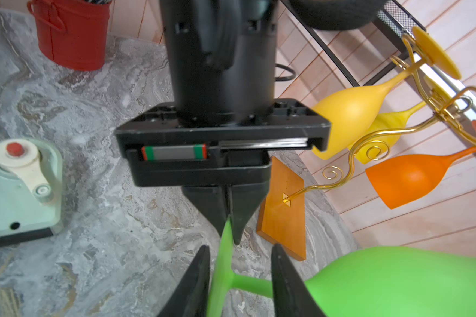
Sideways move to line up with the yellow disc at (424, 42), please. Right: 20 centimeters.
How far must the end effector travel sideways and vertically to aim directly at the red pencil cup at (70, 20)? Left: 26 centimeters and up: 13 centimeters.
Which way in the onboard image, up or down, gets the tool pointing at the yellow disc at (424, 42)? Up.
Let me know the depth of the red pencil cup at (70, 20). Approx. 27 centimeters.
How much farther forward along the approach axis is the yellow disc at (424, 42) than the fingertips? Approx. 16 centimeters.
